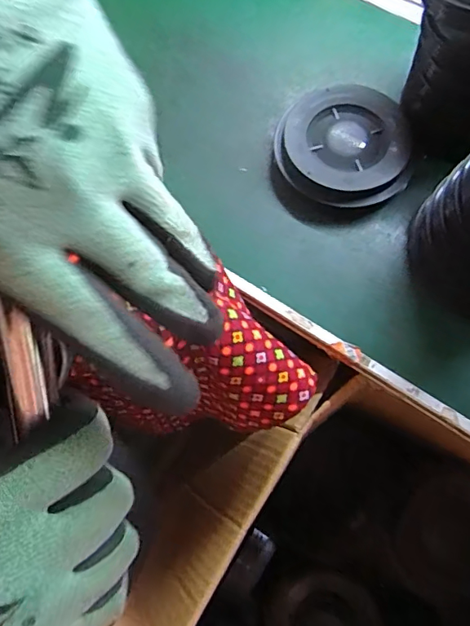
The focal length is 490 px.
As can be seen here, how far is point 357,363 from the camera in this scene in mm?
382

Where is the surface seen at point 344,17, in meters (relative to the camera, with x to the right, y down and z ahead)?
(0.110, -0.296, 0.490)

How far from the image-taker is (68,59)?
0.423ft

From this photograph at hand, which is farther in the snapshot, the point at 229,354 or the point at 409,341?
the point at 409,341

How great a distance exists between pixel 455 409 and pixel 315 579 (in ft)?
1.031

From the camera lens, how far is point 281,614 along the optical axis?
22.27 inches

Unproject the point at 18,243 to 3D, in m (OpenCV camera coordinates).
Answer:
(-0.057, -0.018, 0.128)

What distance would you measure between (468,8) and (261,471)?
1.217 ft

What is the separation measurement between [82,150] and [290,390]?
9.21 inches

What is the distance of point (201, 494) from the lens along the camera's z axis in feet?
1.472

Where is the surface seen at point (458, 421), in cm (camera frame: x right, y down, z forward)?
(16.7, 8.1, 36.7)

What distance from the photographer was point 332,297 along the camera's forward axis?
0.401 metres

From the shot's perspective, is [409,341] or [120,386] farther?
[409,341]

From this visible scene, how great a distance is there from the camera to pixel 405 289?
401 mm

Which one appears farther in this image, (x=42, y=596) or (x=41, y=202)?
(x=42, y=596)

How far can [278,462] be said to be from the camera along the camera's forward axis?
15.41 inches

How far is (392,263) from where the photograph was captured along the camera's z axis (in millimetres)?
411

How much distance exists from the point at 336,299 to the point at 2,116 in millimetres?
317

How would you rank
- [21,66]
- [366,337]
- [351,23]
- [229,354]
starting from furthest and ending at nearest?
[351,23] > [366,337] > [229,354] > [21,66]

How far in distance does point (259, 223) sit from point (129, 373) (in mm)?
291

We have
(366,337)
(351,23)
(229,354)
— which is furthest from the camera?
(351,23)

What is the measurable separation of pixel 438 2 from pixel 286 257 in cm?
21.3

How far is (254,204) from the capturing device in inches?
16.93
